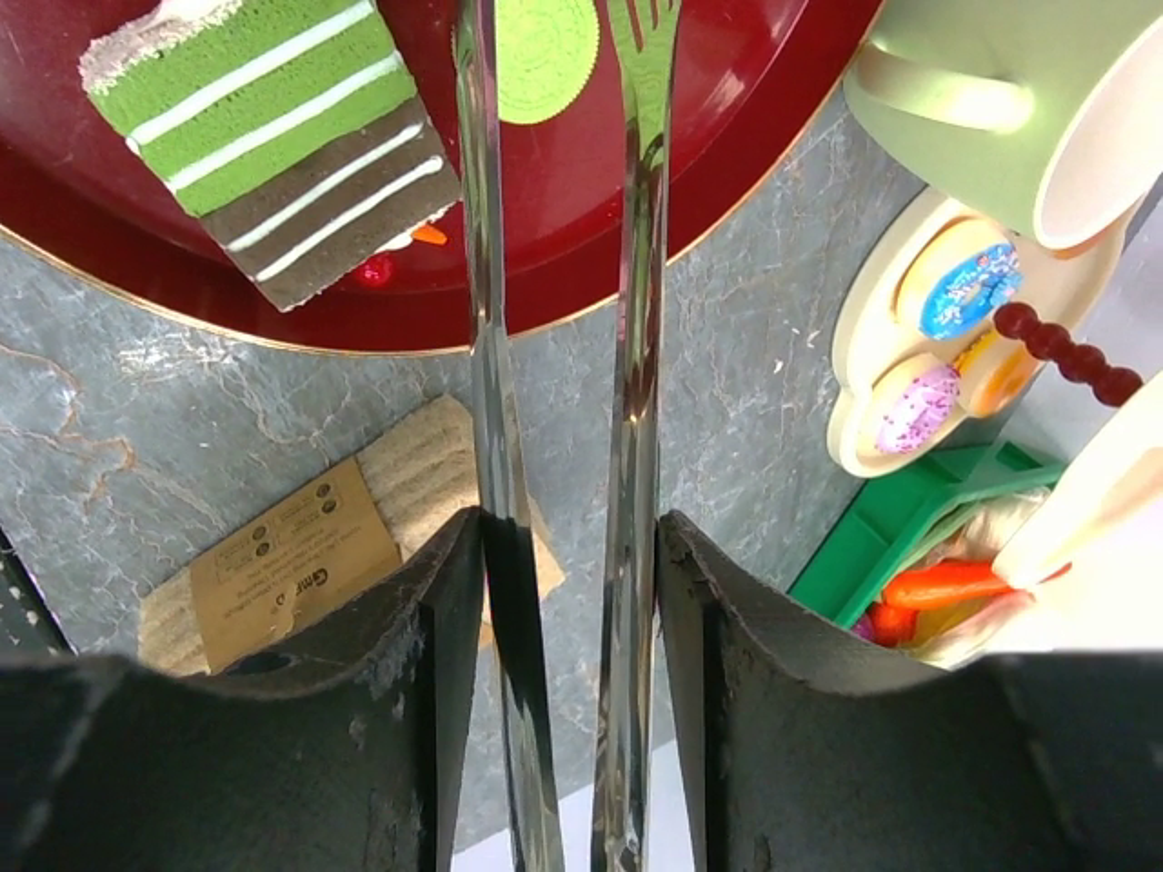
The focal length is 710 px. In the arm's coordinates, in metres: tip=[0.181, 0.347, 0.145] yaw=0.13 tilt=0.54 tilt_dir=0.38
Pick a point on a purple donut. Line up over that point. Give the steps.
Purple donut: pixel (927, 404)
Where the gripper would land: (388, 285)
Error right in the image ≈ 0.315 m
Error up in the image ≈ -0.175 m
Image right, in the arm's axes = (cos(yaw), sin(yaw)) = (cos(0.13), sin(0.13)) = (0.992, 0.130)
Image up, in the arm's axes = (-sin(yaw), cos(yaw)) = (-0.130, 0.992)
Move = error right × image right + error up × image up = 0.315 × (0.992, 0.130) + (-0.175) × (-0.130, 0.992) = (0.335, -0.133) m
Goal = tip + move = (0.181, 0.347) + (0.335, -0.133) = (0.516, 0.214) m
Distance to move = √(0.335² + (-0.133)²) = 0.360 m
Lined up already (within 0.02 m)? 0.360 ≥ 0.02, so no
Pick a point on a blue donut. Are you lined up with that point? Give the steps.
Blue donut: pixel (984, 282)
Where the gripper would land: (388, 285)
Error right in the image ≈ 0.317 m
Error up in the image ≈ -0.089 m
Image right, in the arm's axes = (cos(yaw), sin(yaw)) = (cos(0.13), sin(0.13)) = (0.992, 0.130)
Image up, in the arm's axes = (-sin(yaw), cos(yaw)) = (-0.130, 0.992)
Move = error right × image right + error up × image up = 0.317 × (0.992, 0.130) + (-0.089) × (-0.130, 0.992) = (0.326, -0.047) m
Goal = tip + move = (0.181, 0.347) + (0.326, -0.047) = (0.507, 0.300) m
Distance to move = √(0.326² + (-0.047)²) = 0.329 m
Lined up (within 0.02 m)? 0.329 ≥ 0.02, so no
